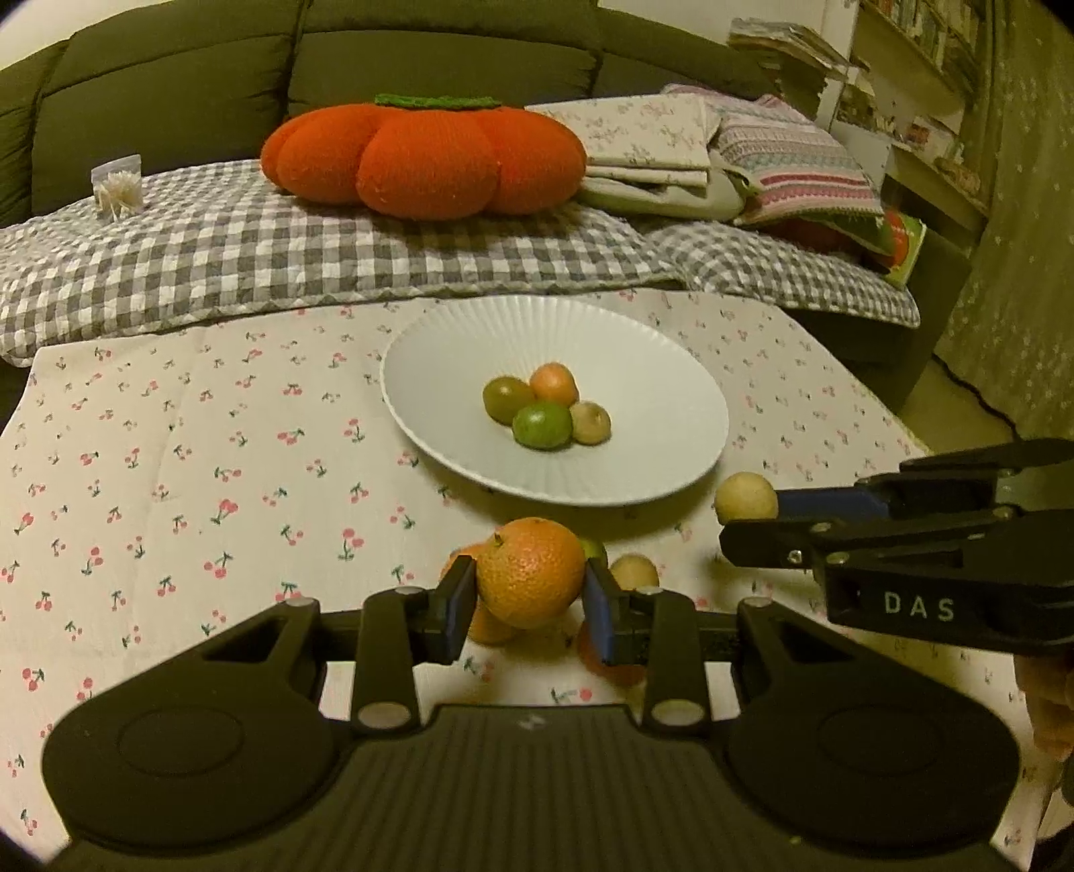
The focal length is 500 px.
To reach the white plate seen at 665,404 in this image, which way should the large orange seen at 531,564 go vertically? Up
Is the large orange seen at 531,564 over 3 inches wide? No
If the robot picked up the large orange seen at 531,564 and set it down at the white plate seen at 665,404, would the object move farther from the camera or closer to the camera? Farther
